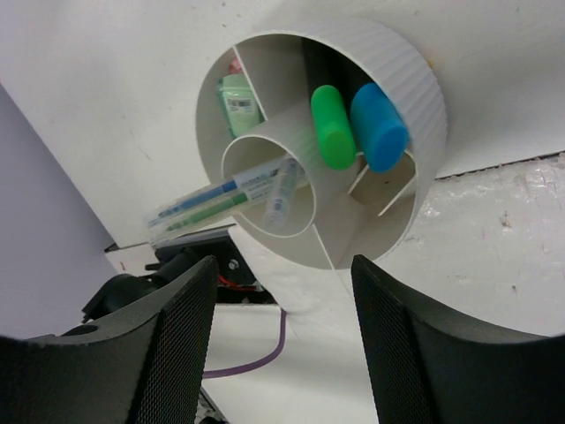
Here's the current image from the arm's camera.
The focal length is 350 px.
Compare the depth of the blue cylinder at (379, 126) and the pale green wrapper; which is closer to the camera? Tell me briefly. The blue cylinder, by the look of it.
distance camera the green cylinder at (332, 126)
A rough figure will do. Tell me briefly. 6 in or so.
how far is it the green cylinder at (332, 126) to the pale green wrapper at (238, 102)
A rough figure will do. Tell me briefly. ~3 in
